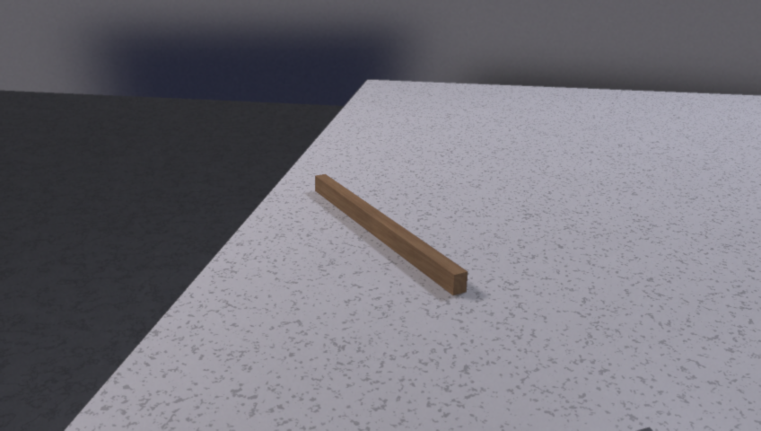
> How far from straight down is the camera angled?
Approximately 68°
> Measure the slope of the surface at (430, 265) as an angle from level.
Approximately 89°
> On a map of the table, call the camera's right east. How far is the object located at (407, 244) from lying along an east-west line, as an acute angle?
Approximately 61°
